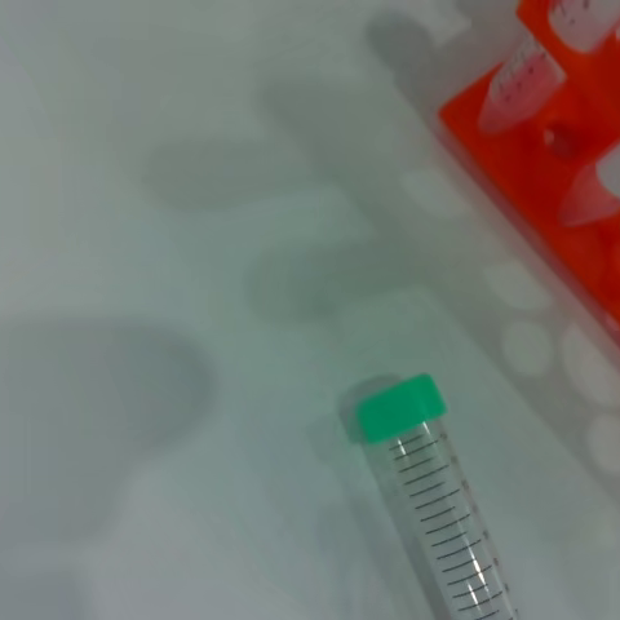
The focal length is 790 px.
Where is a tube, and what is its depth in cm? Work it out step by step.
Pixel: (430, 523)
Opposite edges: (395, 522), (471, 496)
Apparent size = √((471 − 395)² + (522 − 496)²) = 80 px
Actual size ≈ 2.1 cm
Distance from the camera = focal length × actual size ÷ apparent size = 790 × 2.1 ÷ 80 = 20.7 cm
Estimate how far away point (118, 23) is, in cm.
20.7
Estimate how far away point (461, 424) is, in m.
0.208
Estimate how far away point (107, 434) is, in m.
0.176
